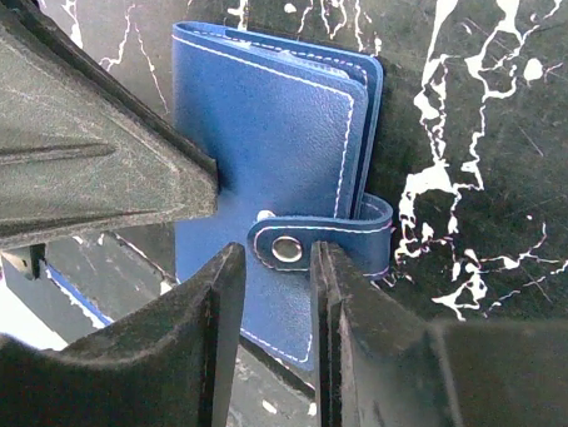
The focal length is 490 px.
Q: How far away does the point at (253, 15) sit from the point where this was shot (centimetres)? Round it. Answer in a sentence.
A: The range from the camera to the point at (253, 15) is 16 centimetres.
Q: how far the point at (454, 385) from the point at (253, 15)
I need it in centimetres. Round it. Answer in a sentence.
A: A straight line from the point at (454, 385) to the point at (253, 15) would be 14 centimetres long.
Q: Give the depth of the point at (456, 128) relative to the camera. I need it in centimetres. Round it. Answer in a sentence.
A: The point at (456, 128) appears at a camera distance of 13 centimetres.
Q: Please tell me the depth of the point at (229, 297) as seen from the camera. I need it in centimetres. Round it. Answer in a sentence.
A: The estimated depth of the point at (229, 297) from the camera is 11 centimetres.
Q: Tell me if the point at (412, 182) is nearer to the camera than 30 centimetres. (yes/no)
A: Yes.
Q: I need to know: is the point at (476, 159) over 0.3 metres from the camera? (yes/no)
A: No.
